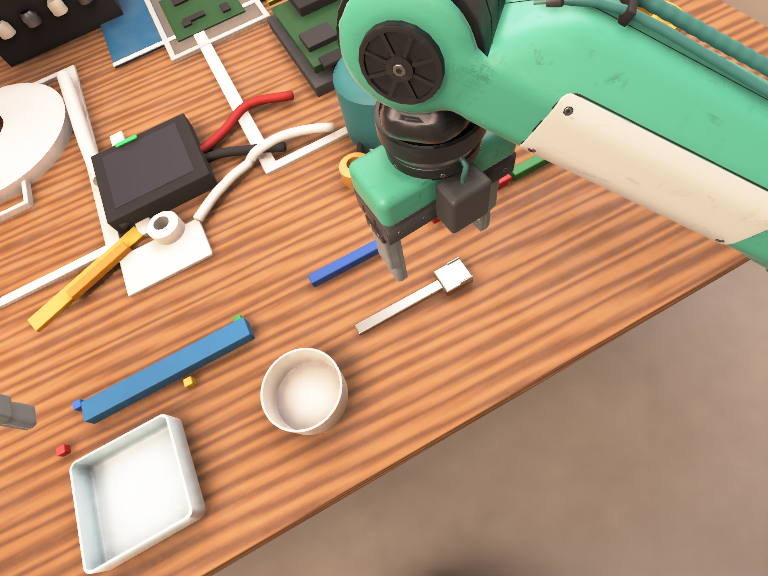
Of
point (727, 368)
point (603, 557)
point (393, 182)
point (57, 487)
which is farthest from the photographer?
point (727, 368)

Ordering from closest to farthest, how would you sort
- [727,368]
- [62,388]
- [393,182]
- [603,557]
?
[393,182], [62,388], [603,557], [727,368]

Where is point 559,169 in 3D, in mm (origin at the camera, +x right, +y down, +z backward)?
(266, -180, -660)

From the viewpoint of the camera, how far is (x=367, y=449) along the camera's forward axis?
1.712ft

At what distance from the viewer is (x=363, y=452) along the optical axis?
521 mm

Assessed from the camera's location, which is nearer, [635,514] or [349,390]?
[349,390]

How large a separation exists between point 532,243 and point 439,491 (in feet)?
2.738

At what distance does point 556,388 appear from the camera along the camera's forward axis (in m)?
1.249

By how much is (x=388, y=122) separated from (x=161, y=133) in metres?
0.689

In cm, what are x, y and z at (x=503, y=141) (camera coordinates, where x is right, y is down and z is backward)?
(7.9, -9.7, -28.9)

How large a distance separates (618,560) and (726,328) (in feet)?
2.347

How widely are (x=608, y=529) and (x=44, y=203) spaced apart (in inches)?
56.15

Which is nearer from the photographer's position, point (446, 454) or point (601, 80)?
point (601, 80)

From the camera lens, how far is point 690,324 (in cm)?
127.4

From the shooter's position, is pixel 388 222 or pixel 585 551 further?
pixel 585 551

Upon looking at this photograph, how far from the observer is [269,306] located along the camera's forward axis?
2.056ft

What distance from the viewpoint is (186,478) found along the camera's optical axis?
507 millimetres

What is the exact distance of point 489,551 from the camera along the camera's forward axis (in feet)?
3.608

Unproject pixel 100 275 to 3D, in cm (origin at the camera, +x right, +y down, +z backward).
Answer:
(-44.1, -1.9, -67.7)

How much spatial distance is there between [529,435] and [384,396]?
32.19 inches

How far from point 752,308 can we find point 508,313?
114.8cm

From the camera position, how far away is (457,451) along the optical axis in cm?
121.3

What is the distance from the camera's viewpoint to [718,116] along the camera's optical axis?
19.2cm
